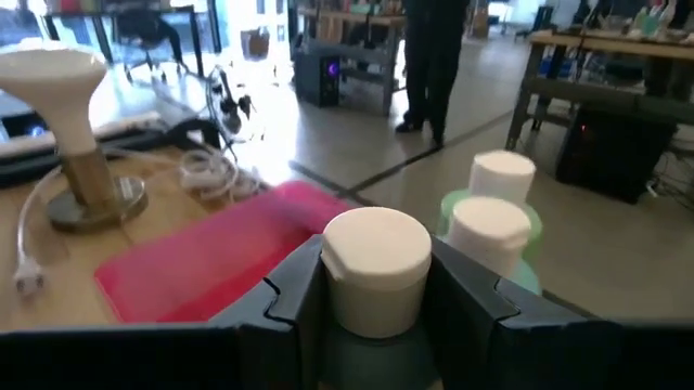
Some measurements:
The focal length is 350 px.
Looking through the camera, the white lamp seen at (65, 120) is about 0.34 meters away.
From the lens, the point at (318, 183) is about 2.23 meters away.
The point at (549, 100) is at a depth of 2.71 meters.
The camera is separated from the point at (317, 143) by 2.77 meters.
